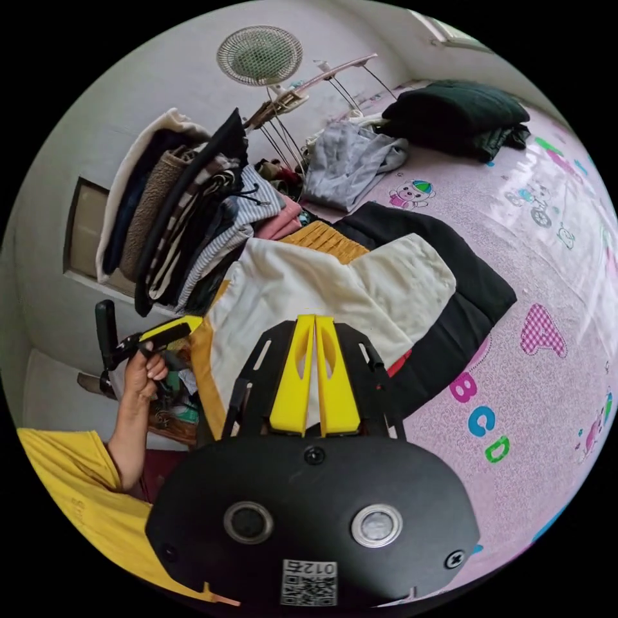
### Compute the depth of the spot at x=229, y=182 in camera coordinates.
About 25.5 cm

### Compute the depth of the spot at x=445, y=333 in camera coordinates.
About 20.7 cm

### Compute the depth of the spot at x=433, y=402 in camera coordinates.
About 21.7 cm

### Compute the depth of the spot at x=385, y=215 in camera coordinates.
About 31.5 cm

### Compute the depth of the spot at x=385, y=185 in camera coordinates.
About 39.1 cm

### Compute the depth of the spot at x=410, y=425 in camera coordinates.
About 22.4 cm

